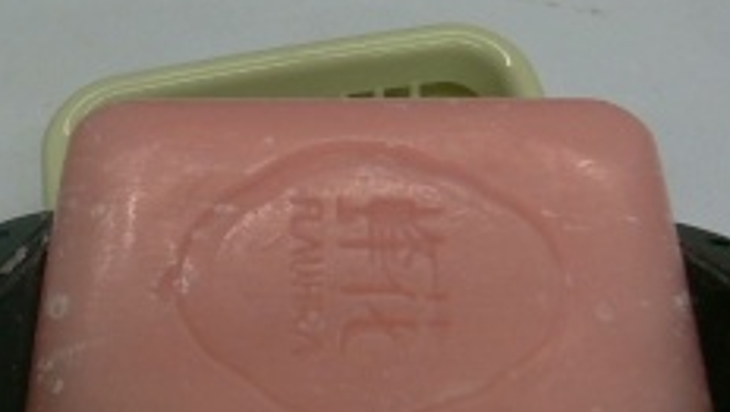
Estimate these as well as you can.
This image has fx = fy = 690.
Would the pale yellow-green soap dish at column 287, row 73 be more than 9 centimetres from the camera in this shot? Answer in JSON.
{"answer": true}
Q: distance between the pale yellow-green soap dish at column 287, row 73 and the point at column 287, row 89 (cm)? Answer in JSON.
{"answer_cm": 0.5}
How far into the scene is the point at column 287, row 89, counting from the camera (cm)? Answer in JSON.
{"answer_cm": 17.5}
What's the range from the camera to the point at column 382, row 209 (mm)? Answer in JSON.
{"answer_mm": 80}
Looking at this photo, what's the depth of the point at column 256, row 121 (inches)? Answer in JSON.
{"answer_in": 3.3}
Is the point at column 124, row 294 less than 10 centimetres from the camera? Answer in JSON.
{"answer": true}
